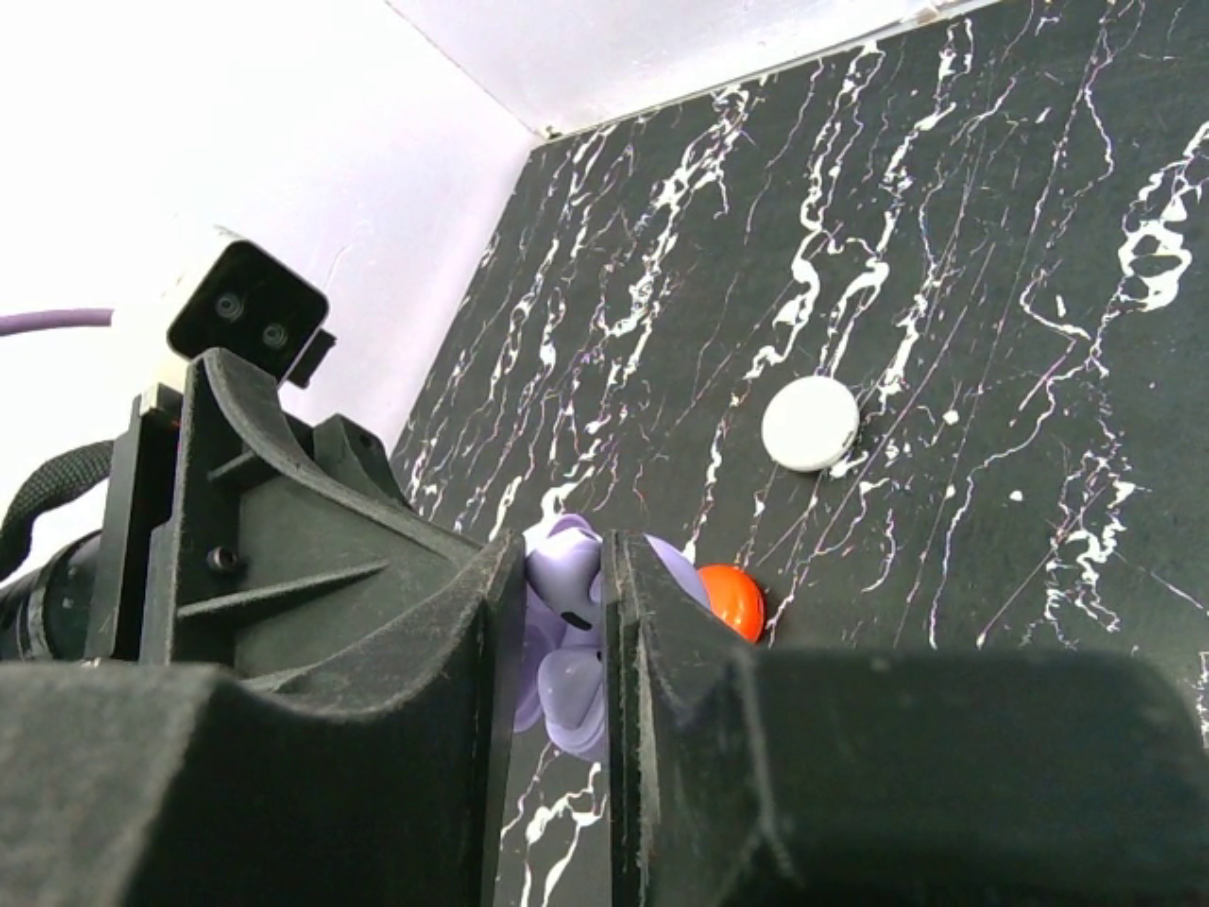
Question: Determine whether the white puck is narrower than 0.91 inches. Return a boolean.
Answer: false

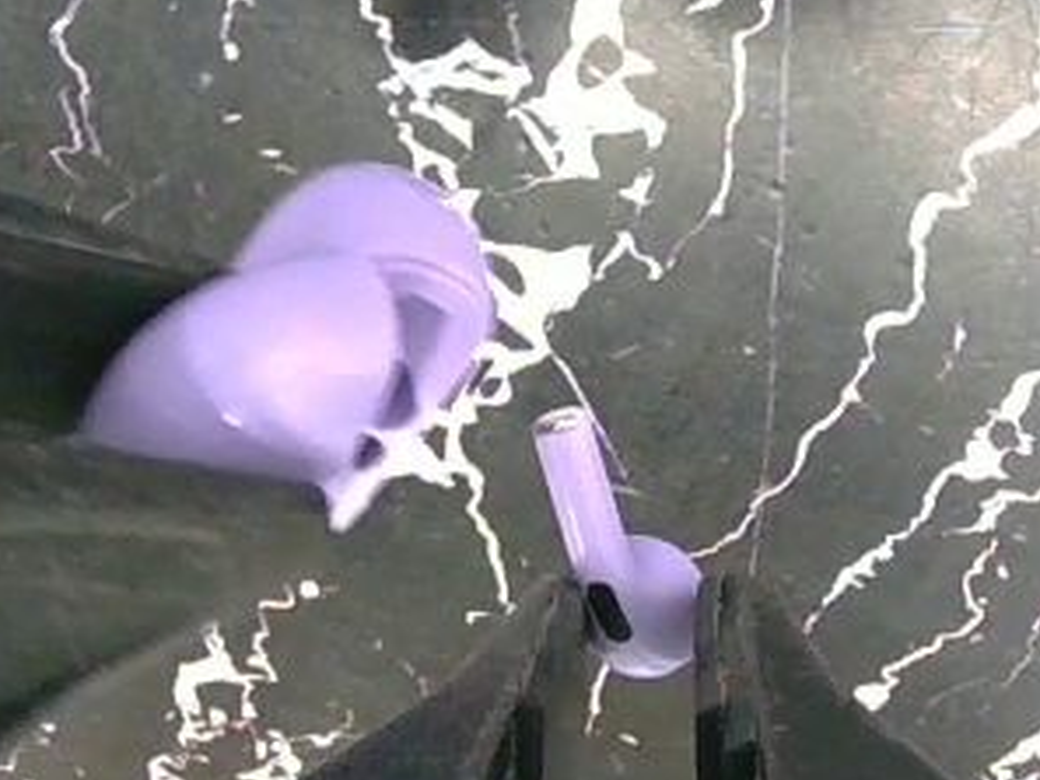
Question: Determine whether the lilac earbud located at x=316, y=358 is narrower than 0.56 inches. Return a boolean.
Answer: false

